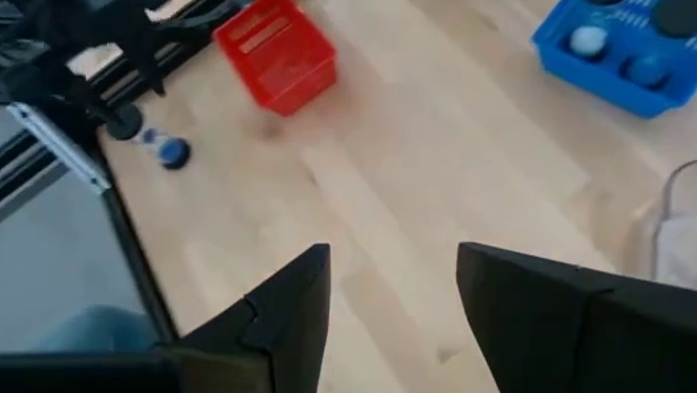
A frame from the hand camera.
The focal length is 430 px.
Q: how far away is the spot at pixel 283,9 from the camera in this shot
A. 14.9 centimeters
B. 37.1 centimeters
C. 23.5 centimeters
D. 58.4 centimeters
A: D
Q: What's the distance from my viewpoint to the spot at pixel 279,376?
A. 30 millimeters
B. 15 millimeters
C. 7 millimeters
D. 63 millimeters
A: D
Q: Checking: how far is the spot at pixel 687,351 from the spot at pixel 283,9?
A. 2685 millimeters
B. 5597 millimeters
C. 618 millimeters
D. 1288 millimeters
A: C
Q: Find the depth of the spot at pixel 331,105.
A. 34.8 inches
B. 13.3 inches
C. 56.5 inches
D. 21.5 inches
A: D
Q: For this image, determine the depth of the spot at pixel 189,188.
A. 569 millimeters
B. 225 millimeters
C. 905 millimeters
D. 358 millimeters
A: A
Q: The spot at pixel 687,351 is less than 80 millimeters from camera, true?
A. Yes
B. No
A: A
